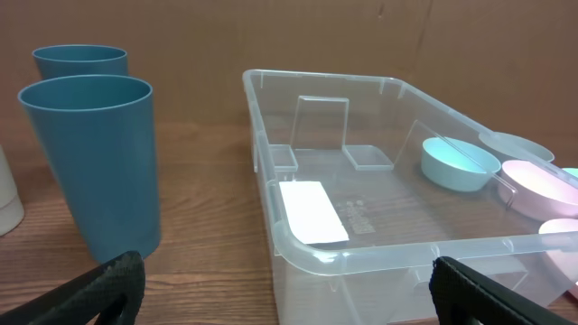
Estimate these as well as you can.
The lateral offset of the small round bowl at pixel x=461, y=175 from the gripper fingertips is 21 cm to the right.
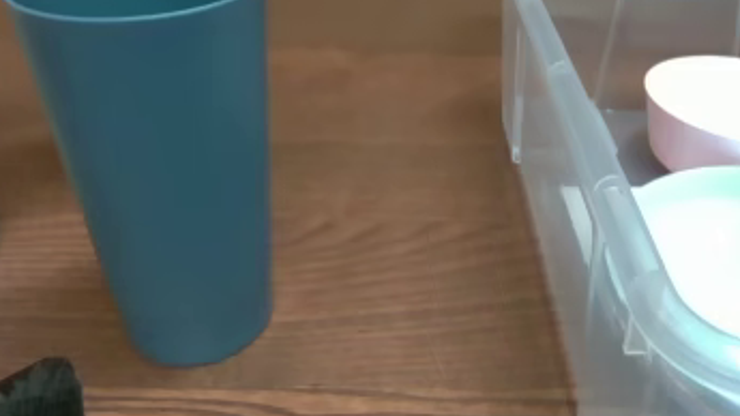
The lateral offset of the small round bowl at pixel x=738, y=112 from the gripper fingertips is 19 cm to the right.
